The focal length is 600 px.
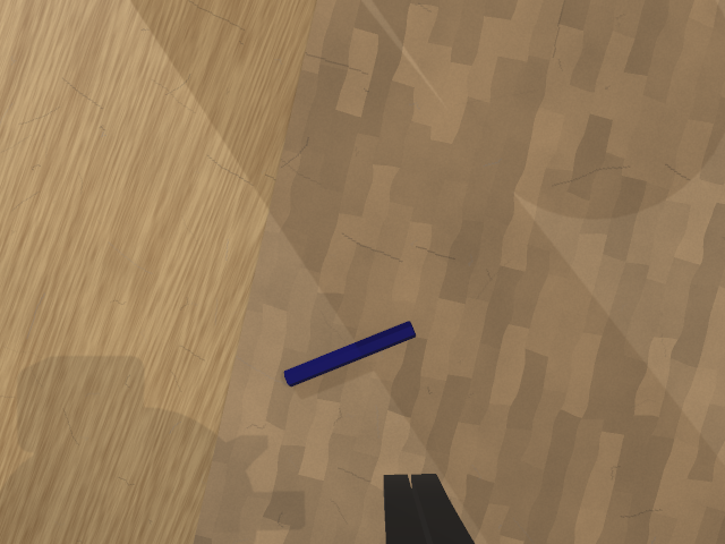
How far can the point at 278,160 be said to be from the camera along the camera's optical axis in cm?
23.8

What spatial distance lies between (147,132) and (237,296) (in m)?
0.074

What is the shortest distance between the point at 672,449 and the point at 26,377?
0.264 m

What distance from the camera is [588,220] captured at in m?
0.238

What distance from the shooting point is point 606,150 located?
0.237 metres

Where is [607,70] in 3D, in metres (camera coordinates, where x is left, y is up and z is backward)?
(-0.095, 0.078, -0.235)

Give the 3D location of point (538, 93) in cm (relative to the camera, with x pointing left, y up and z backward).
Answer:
(-6.8, 7.0, -23.5)

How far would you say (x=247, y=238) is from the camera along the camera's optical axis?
240 millimetres

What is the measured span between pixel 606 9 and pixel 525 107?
0.157ft

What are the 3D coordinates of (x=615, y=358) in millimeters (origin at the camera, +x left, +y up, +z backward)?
(-101, -35, -242)

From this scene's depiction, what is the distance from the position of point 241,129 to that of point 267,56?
3.0cm

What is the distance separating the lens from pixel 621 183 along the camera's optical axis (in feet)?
0.779

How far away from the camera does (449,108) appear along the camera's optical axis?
0.770 feet

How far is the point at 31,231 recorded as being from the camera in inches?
9.39

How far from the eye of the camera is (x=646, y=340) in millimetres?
242

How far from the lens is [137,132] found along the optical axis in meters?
0.236
